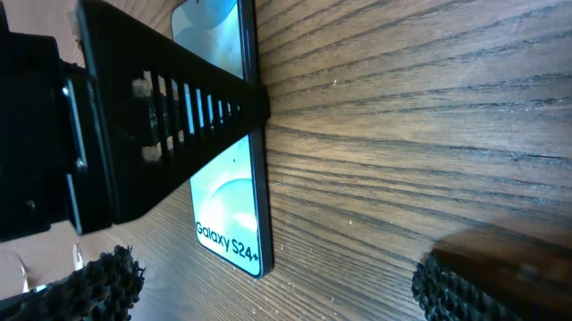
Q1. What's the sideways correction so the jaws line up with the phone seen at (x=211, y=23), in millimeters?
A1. left: 39 millimeters

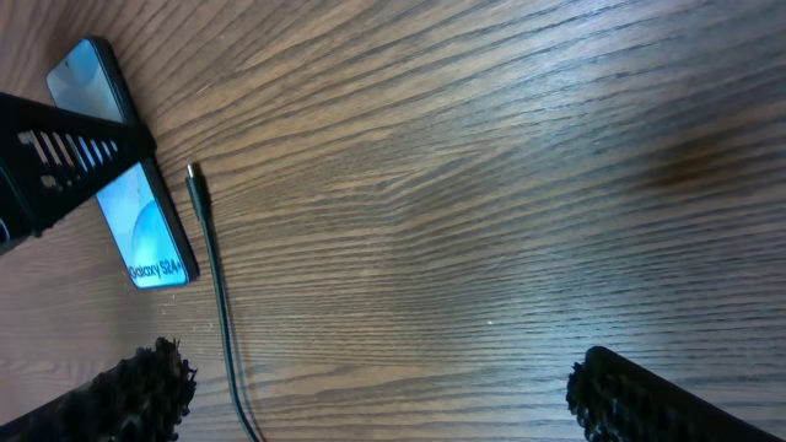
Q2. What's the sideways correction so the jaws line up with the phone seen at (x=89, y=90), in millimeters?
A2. left: 185 millimeters

